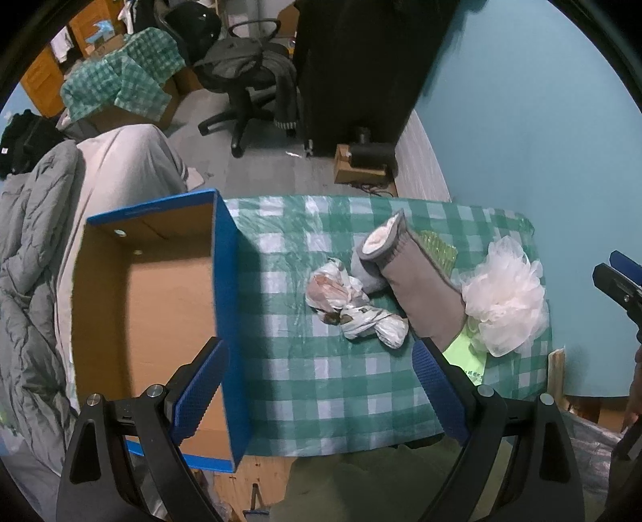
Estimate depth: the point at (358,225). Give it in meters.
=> 0.364 m.
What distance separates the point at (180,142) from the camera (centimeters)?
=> Close to 120.0 cm.
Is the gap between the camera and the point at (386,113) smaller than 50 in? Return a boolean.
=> true
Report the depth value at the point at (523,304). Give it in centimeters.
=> About 18.2 cm from the camera.
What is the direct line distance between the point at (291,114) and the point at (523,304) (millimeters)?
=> Best guess: 1218 mm.
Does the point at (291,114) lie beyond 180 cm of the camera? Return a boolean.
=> false
